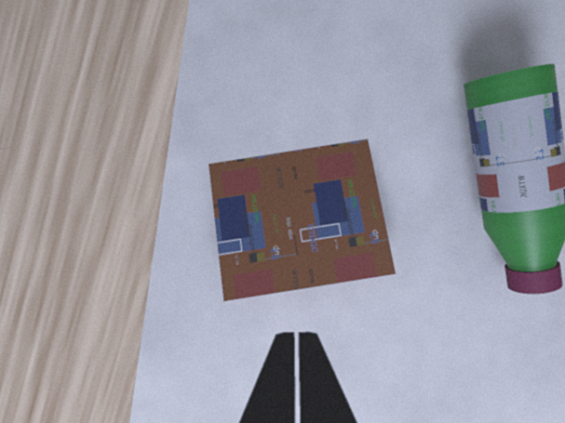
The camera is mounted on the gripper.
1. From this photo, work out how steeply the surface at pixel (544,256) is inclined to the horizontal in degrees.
approx. 23 degrees
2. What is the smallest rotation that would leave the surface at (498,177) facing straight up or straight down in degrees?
approx. 54 degrees
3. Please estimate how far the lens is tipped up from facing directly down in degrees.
approx. 8 degrees
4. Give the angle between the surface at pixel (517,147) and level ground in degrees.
approx. 26 degrees
